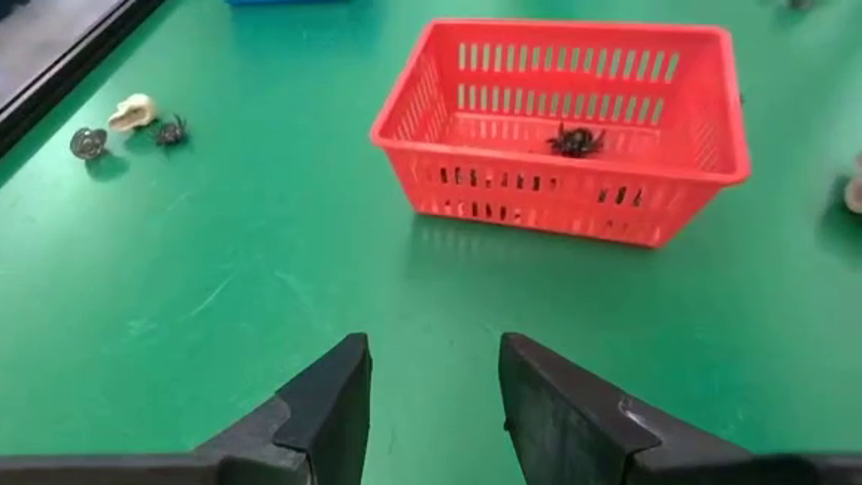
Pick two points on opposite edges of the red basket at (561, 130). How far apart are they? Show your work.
True size ≈ 15.1 cm
Edges: (373, 127), (743, 137)
Size in the image = √((743 - 373)² + (137 - 127)²) = 370 px
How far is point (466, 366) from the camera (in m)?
0.197
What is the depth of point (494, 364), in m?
0.197
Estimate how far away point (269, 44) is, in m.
0.405
